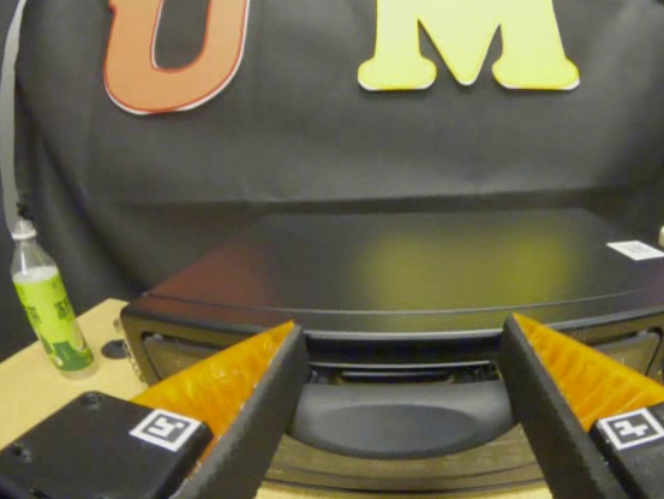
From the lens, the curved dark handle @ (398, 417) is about 4.6 inches away.
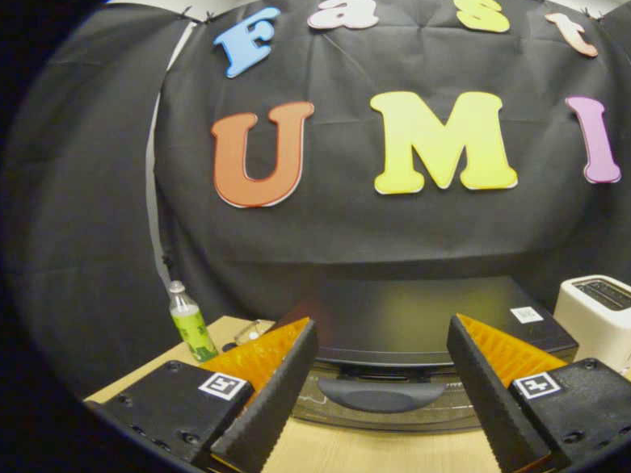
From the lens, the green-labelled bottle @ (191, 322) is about 16.7 inches away.
